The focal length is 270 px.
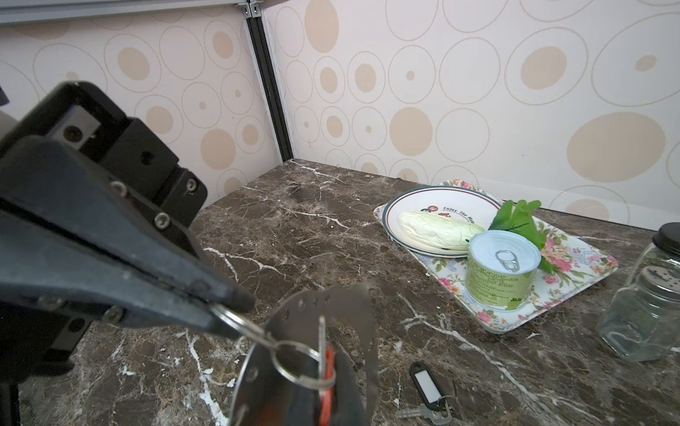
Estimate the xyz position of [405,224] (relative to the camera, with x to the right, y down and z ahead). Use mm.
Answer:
(106, 19, 454)

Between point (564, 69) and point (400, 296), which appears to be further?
point (564, 69)

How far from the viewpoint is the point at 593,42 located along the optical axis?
40.6 cm

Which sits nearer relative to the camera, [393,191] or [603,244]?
[603,244]

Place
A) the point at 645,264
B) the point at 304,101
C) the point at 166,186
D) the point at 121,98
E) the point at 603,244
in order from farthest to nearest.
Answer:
1. the point at 304,101
2. the point at 121,98
3. the point at 603,244
4. the point at 645,264
5. the point at 166,186

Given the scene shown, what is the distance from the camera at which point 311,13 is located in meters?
0.647

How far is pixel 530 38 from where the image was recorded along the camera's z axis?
1.455 feet

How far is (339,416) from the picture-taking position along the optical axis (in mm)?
66

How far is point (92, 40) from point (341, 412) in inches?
29.47

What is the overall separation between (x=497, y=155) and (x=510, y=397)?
1.364 feet

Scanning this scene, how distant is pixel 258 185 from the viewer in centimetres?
75.2

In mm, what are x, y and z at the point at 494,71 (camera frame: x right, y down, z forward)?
(268, -230, 492)

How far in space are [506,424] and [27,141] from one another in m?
0.368

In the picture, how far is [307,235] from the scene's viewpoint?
21.01 inches

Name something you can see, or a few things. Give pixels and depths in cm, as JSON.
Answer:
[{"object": "red-tagged key", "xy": [329, 361], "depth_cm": 8.5}]

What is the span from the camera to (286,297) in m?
0.412

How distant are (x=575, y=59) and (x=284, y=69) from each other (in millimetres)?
650

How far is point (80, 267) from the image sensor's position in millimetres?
69
